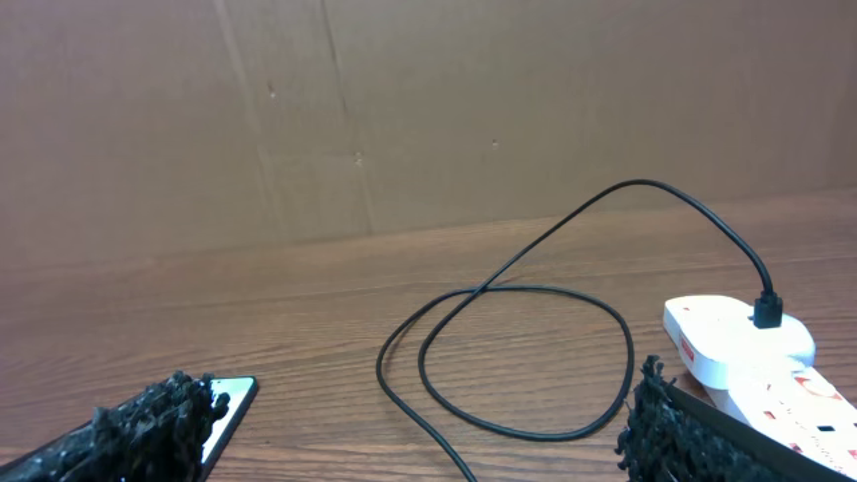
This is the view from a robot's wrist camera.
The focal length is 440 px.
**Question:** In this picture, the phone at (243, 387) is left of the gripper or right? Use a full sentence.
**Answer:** The phone at (243, 387) is positioned to the gripper's left.

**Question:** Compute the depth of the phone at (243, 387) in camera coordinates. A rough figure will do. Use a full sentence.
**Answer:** Measured from the camera, the phone at (243, 387) is 379 mm away.

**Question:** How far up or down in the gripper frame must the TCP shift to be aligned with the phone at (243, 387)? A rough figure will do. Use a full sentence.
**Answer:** The TCP, moving up or down in gripper coordinates to center on the phone at (243, 387), needs to go 205 mm down.

